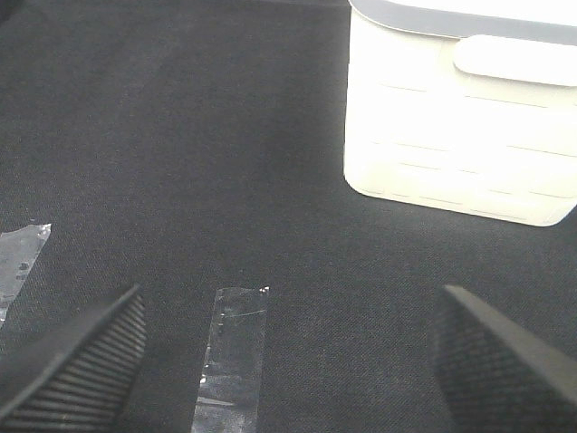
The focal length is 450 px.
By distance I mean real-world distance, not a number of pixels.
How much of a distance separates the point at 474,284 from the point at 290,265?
15.9cm

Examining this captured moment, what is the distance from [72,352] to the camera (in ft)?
0.276

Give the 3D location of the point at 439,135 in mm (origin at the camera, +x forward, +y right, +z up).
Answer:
(365, 122, 66)

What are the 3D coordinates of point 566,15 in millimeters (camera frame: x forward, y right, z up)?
(268, 166, 120)

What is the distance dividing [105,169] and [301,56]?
11.59 inches

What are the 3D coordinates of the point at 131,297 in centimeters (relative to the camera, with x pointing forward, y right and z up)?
(10.9, -3.7, -1.9)

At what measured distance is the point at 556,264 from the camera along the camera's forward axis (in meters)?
0.410

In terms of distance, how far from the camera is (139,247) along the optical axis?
41.3 centimetres

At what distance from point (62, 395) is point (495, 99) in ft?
1.075

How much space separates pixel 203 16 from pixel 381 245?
0.449 m

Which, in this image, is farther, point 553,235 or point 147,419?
point 553,235

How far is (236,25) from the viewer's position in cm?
64.1

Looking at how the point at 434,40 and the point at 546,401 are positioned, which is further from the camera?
the point at 434,40

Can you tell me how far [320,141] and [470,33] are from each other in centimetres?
23.3

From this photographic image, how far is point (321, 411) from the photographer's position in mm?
331

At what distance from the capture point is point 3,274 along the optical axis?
1.295ft

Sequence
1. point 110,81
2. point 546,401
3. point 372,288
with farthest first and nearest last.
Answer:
point 110,81, point 372,288, point 546,401

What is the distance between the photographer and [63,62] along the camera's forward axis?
1.907 ft

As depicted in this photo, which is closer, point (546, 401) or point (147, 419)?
point (546, 401)

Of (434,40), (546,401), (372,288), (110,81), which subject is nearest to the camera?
(546,401)

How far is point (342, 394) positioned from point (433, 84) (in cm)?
23.5

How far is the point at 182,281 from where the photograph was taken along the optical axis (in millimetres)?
393

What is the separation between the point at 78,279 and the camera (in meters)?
0.393
